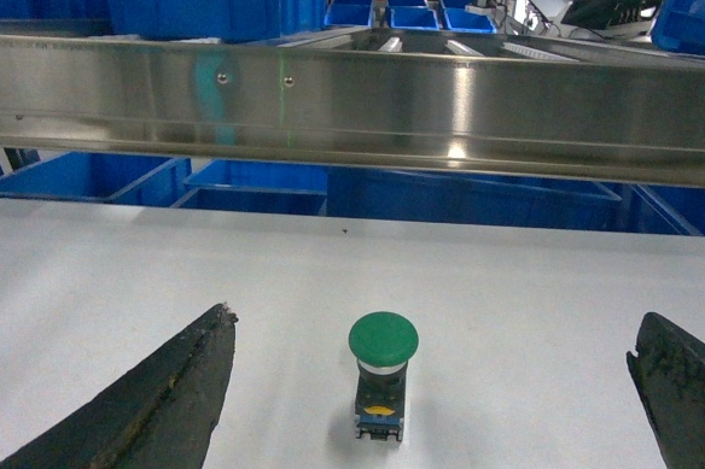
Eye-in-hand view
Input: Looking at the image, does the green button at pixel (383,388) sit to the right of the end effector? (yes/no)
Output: No.
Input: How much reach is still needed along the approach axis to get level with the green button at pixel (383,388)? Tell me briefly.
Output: Roughly 0.098 m ahead of the tips.
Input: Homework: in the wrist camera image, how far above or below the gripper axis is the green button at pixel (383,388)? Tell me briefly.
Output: Go 0.139 m down.
